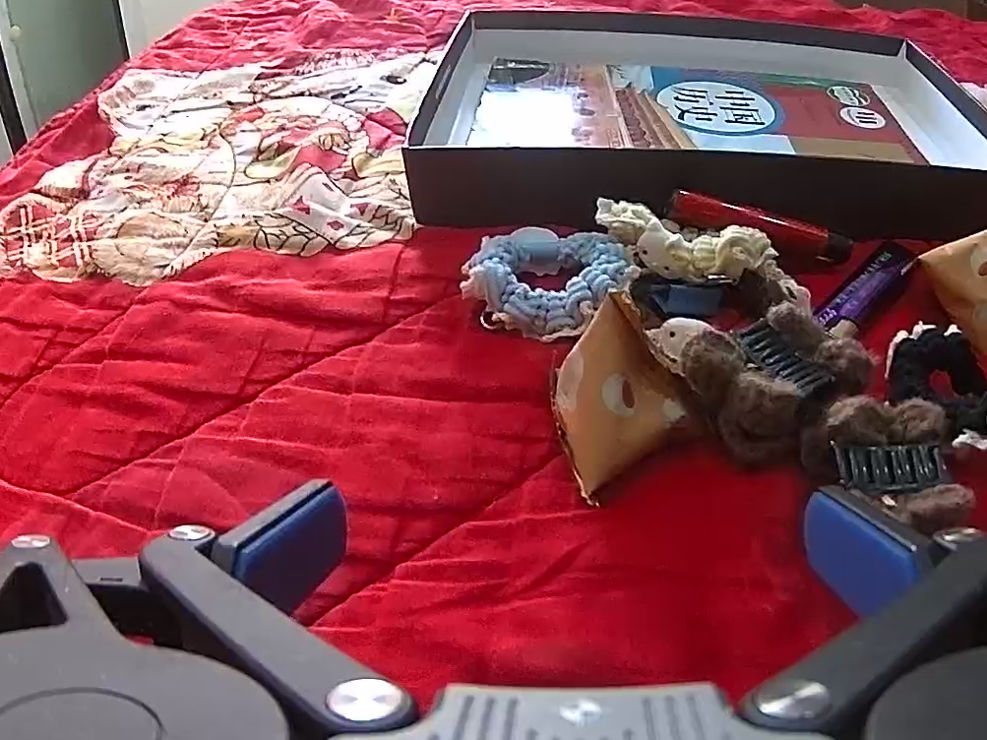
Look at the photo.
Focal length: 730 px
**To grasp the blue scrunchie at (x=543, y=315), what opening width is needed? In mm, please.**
Approx. 57 mm.

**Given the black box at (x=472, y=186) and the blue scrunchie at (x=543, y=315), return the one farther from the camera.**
The black box.

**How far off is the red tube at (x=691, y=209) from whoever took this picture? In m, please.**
Approx. 0.300 m.

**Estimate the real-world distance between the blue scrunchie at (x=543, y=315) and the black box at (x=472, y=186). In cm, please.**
Approx. 8.5 cm.

